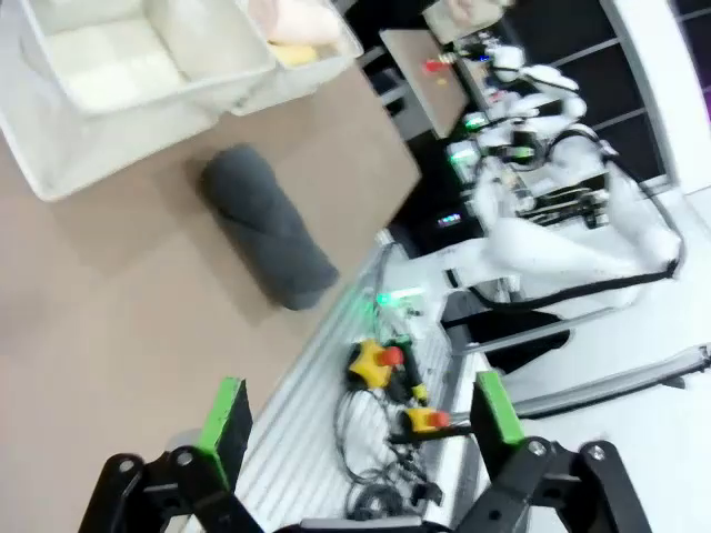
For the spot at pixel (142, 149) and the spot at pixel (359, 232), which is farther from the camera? The spot at pixel (359, 232).
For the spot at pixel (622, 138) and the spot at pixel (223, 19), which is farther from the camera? The spot at pixel (622, 138).
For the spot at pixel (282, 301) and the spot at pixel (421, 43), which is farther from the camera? The spot at pixel (421, 43).
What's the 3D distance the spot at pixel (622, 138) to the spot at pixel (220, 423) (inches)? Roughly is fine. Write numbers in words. One hundred sixty-nine inches.
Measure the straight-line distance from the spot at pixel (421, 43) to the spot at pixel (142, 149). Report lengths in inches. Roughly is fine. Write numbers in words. Eighty-eight inches.
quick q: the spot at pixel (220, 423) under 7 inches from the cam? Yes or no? Yes.
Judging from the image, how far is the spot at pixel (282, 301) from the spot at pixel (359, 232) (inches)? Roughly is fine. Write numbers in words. Ten inches.
